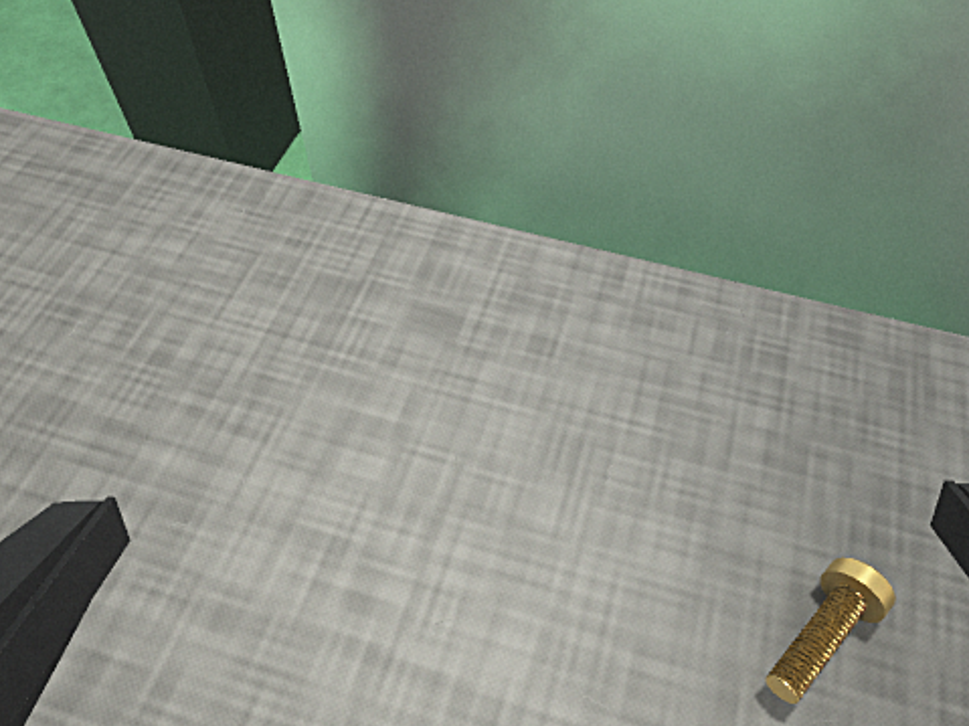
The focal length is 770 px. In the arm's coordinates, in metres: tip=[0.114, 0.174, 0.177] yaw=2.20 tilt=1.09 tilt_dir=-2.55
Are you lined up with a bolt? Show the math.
Bolt: at (832, 623)
Going straight down, the gripper lands at: (498, 723)
Error right in the picture ~ 0.089 m
Error up in the picture ~ 0.022 m
Picture right, in the arm's axes = (cos(yaw), sin(yaw)) = (cos(2.20), sin(2.20)) = (-0.589, 0.808)
Picture up, in the arm's axes = (-sin(yaw), cos(yaw)) = (-0.808, -0.589)
Move = error right * picture right + error up * picture up = 0.089 * (-0.589, 0.808) + 0.022 * (-0.808, -0.589) = (-0.070, 0.059) m
Target = tip + move = (0.114, 0.174) + (-0.070, 0.059) = (0.044, 0.233) m
Length of the move = sqrt((-0.070)**2 + 0.059**2) = 0.092 m
Lined up (within 0.02 m)? 0.092 >= 0.02, so no
